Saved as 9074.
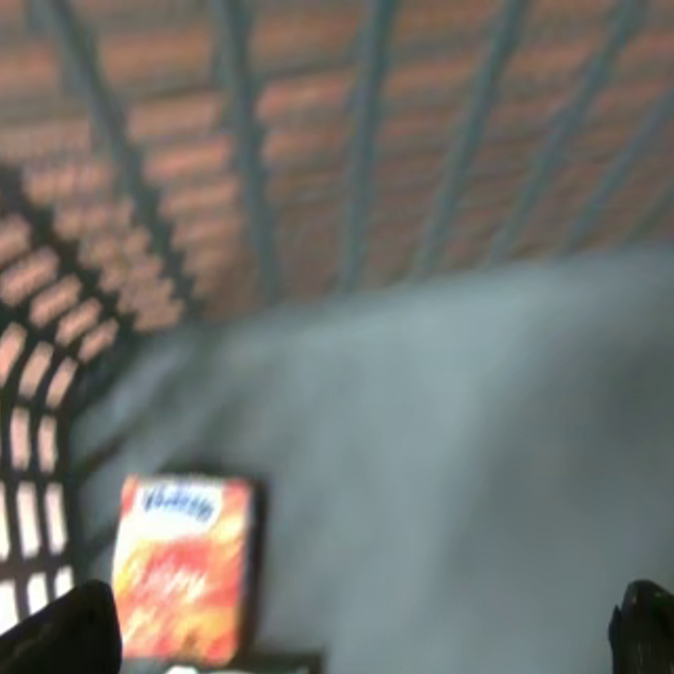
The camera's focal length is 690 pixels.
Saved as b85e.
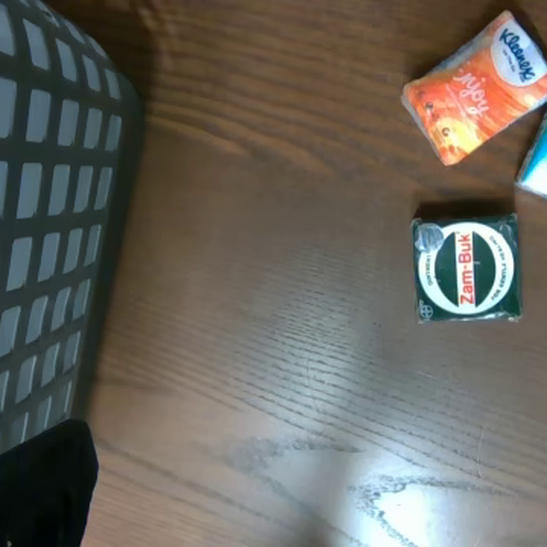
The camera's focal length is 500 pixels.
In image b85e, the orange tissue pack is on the right.
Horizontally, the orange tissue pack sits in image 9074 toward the left.
